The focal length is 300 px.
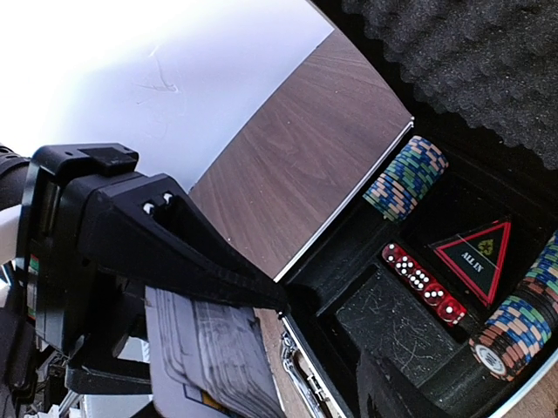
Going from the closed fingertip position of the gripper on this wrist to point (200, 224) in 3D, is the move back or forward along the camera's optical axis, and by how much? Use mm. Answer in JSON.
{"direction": "forward", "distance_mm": 32}

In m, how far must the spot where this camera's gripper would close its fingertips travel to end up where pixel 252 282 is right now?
0.03

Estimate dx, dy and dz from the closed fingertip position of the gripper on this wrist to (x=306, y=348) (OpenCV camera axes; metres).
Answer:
(0.017, 0.056, 0.121)

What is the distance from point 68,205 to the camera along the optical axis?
7.1 cm

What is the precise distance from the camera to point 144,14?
400mm

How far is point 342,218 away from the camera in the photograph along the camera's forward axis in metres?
0.26

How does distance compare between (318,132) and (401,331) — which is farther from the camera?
(318,132)

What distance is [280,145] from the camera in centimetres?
41.9

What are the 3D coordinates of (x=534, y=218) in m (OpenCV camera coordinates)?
(0.165, 0.007, 0.145)

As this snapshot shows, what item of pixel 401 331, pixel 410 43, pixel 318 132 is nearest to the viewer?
pixel 410 43

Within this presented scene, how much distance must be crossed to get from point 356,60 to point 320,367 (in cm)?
39.4

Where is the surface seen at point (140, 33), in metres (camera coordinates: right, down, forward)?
(-0.252, -0.307, 0.420)

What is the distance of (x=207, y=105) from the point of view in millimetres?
533

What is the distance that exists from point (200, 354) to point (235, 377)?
1.2 centimetres

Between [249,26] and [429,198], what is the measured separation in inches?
17.63

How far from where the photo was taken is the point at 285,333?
0.786 ft

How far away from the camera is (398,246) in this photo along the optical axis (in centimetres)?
21.9

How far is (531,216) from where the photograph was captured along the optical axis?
14.8cm

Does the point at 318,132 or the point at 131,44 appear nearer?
the point at 318,132

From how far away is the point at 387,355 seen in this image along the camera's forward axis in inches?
7.68

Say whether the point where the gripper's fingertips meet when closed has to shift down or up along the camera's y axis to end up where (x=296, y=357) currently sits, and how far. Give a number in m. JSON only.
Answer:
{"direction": "down", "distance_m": 0.085}

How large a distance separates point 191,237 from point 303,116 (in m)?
0.33

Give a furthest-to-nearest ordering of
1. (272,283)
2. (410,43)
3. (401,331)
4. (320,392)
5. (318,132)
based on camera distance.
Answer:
(318,132) → (320,392) → (401,331) → (410,43) → (272,283)

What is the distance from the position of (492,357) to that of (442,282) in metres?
0.07

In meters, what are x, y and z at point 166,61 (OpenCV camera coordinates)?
(-0.213, -0.265, 0.466)

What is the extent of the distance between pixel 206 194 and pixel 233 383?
0.46 meters

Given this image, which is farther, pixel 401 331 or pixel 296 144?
pixel 296 144
